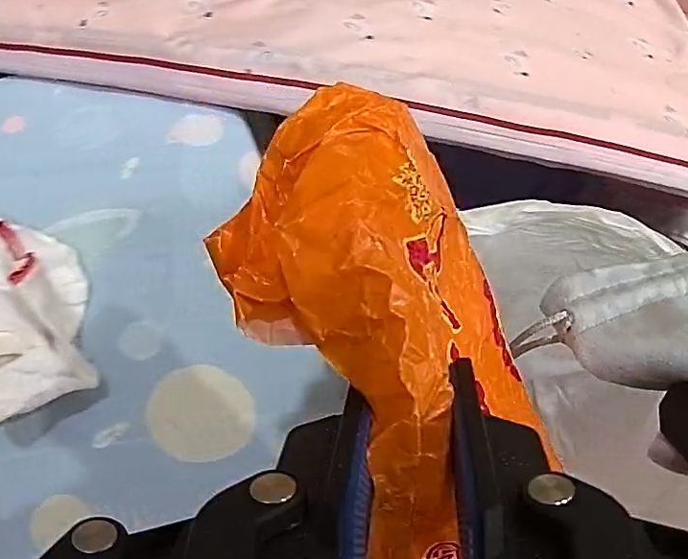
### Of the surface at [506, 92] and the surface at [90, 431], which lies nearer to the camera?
The surface at [90, 431]

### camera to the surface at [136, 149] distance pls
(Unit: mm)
376 mm

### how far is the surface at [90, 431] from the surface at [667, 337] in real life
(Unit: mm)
253 mm

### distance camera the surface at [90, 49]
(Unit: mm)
387 mm

